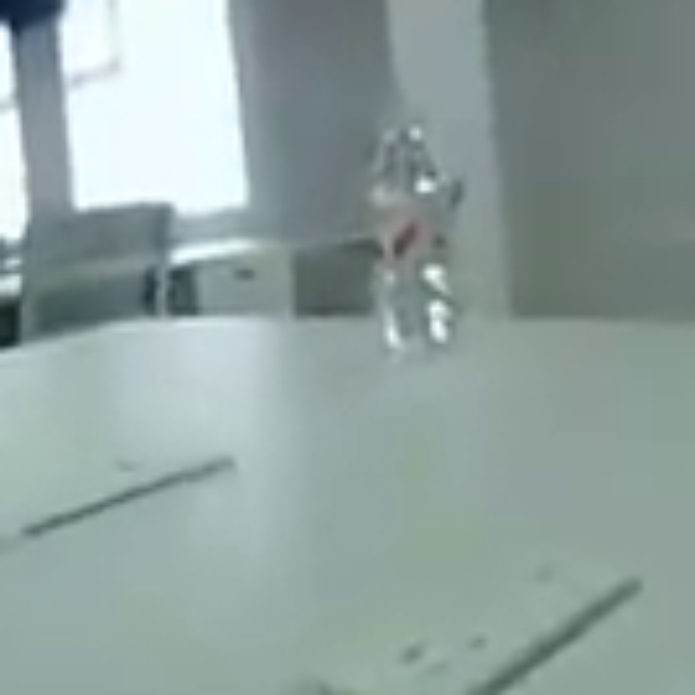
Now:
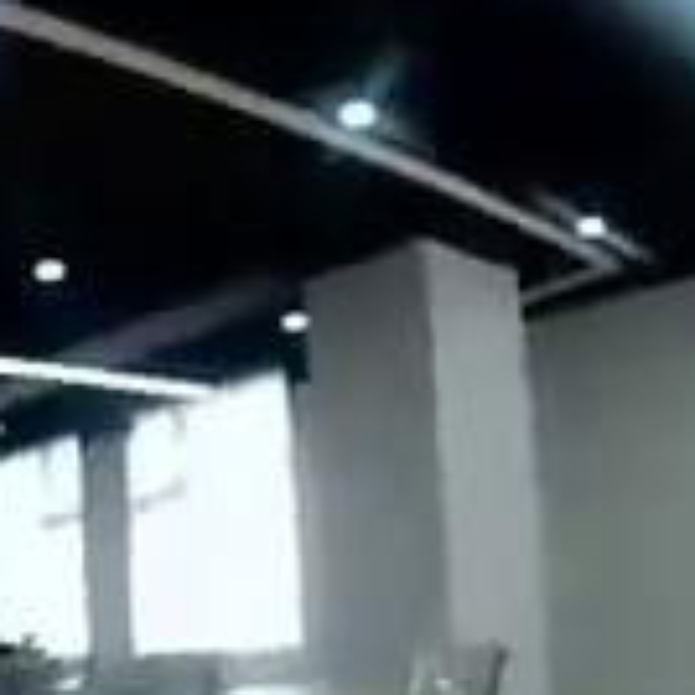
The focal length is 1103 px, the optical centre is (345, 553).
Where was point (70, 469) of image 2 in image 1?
[1, 57]
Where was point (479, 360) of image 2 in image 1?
out of view
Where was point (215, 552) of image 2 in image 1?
[154, 133]
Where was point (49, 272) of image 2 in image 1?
out of view
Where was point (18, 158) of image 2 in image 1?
out of view
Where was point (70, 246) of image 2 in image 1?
out of view
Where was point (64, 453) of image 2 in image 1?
out of view
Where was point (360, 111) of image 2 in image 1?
out of view
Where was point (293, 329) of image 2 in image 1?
out of view
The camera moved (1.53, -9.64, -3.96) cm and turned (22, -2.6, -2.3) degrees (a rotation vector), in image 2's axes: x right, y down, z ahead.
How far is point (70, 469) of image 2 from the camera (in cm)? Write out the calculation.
Match in image 1: (1, 57)
Lens distortion: too large to triangulate
Estimated depth ≈ 579.8 cm
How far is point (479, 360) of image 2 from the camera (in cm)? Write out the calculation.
Match in image 1: out of view, so can't triangulate
Estimated depth ≈ 467.9 cm
